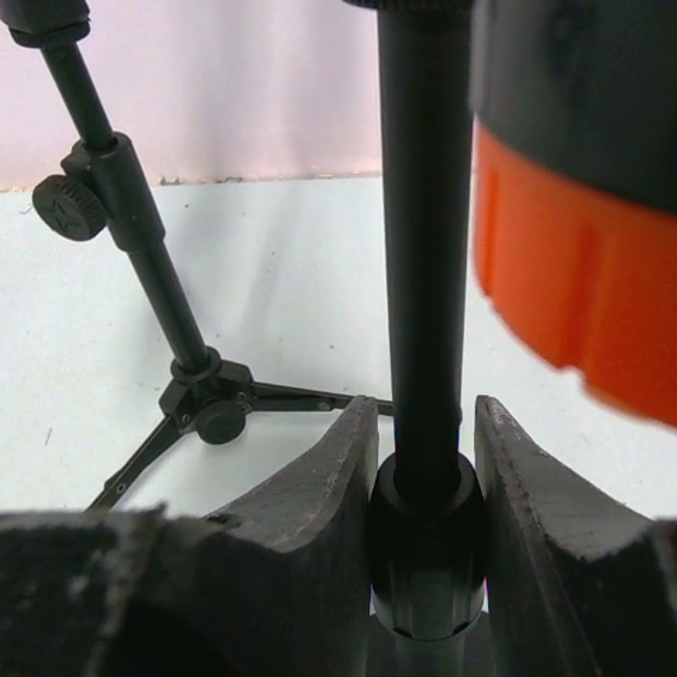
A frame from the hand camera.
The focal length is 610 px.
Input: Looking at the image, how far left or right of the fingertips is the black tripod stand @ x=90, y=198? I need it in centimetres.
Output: 10.9 to the left
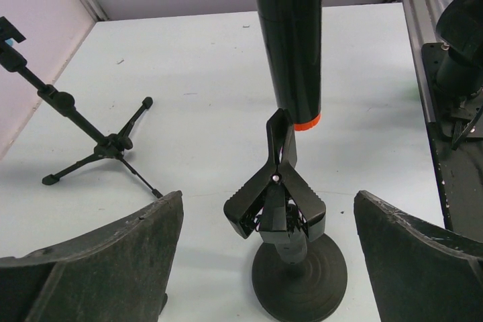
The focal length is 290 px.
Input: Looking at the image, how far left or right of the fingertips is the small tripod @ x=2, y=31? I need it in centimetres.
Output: 26.2 to the left
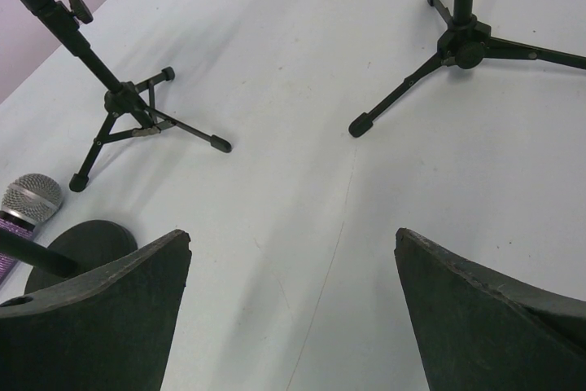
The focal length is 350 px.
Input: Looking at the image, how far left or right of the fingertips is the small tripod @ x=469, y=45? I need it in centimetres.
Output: 14.5 to the right
